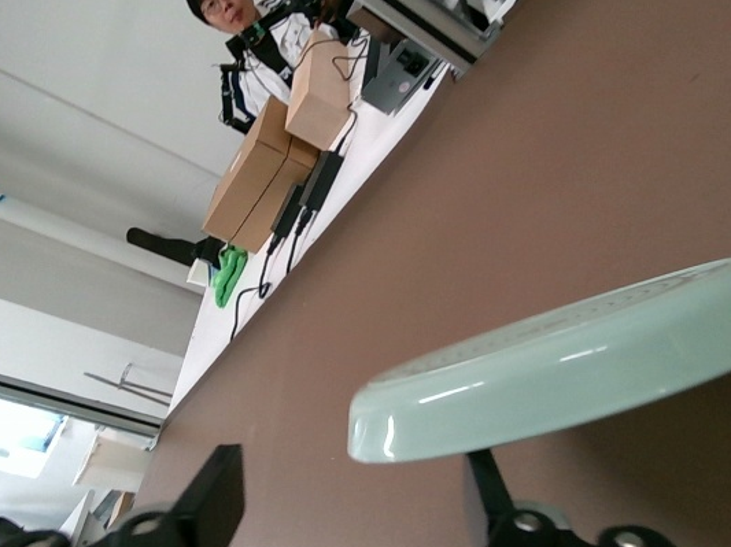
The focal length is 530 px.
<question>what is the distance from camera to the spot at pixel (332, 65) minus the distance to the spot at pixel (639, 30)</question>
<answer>78.9 cm</answer>
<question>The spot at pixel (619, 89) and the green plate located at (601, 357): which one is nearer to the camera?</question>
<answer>The green plate located at (601, 357)</answer>
